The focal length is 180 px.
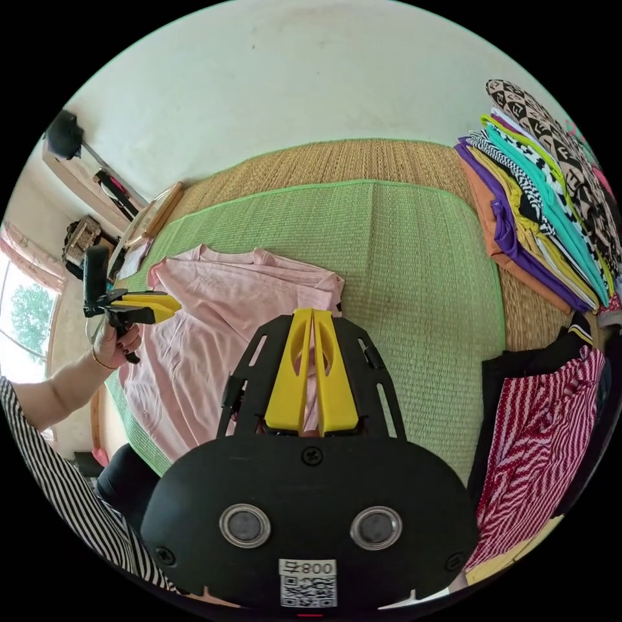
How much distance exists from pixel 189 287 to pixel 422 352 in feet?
1.434

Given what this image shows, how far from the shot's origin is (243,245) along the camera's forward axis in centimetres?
33.8

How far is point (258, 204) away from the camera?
370 millimetres

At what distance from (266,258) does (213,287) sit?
0.125 metres

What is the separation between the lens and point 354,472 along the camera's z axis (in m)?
0.040

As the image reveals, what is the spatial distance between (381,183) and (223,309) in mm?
379

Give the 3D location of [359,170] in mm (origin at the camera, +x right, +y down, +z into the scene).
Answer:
(104, -325, 318)

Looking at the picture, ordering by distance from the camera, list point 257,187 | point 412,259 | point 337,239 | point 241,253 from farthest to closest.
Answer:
point 257,187 > point 241,253 > point 337,239 > point 412,259

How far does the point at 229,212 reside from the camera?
1.311 feet

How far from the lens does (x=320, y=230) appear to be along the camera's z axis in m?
0.291

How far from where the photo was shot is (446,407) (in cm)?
15.7

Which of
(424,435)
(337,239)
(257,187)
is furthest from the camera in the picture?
(257,187)

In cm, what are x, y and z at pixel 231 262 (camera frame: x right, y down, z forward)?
(-16.0, -10.6, 32.9)

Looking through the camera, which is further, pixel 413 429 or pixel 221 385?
pixel 221 385

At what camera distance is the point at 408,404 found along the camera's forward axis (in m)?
0.173

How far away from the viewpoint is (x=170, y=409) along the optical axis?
24.7 cm

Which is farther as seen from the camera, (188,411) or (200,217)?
(200,217)

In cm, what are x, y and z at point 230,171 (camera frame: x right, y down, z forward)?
(-30.7, -54.4, 51.0)

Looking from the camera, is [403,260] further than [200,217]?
No

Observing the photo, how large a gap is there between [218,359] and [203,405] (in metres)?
0.080

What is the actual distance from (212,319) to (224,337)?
4.9 cm

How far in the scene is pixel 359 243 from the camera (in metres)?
0.254

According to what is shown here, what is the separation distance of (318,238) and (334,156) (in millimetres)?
298
